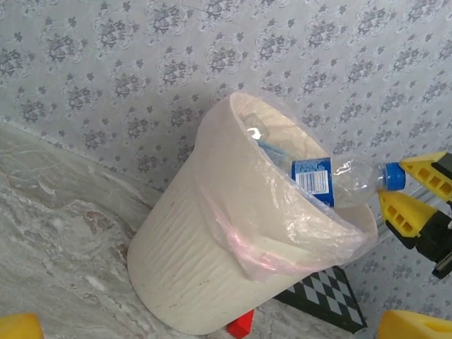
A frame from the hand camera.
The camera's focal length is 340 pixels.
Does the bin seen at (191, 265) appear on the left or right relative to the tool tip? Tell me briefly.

Confirmed: left.

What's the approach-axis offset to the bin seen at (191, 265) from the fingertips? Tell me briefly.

290 mm from the fingertips.

